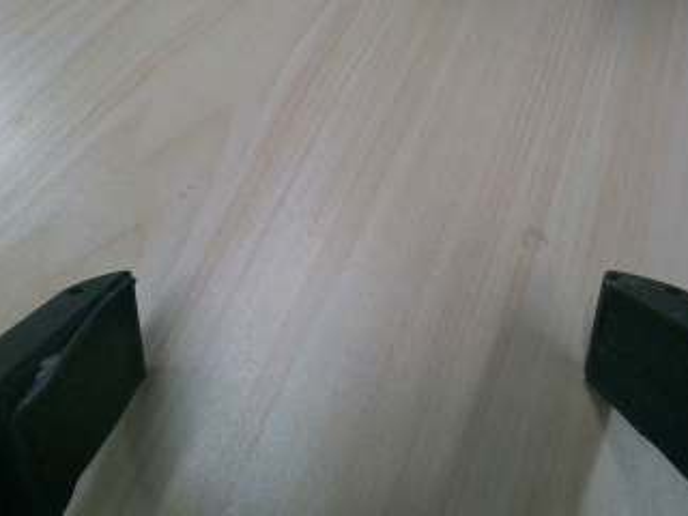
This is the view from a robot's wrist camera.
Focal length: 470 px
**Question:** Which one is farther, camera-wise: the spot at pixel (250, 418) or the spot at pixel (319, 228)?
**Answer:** The spot at pixel (319, 228).

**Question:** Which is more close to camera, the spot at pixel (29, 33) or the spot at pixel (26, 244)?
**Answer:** The spot at pixel (26, 244).

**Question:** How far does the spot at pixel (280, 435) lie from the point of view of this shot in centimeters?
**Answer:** Approx. 9.2 centimetres.

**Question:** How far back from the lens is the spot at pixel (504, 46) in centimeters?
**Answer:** Approx. 14.6 centimetres.

